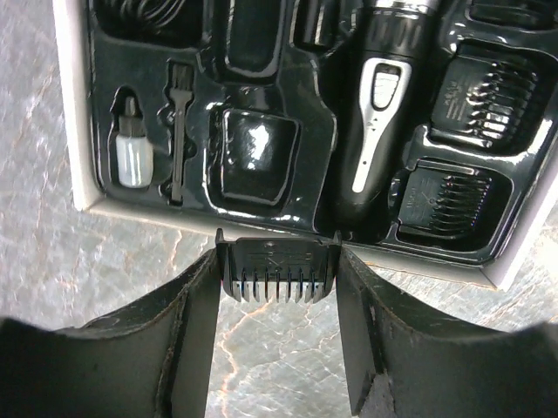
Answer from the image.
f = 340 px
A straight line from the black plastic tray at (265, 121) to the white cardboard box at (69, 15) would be 115 mm long.
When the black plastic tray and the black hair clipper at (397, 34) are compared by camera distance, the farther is the black plastic tray.
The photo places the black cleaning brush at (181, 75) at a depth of 186 mm.
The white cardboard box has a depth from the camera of 176 mm.
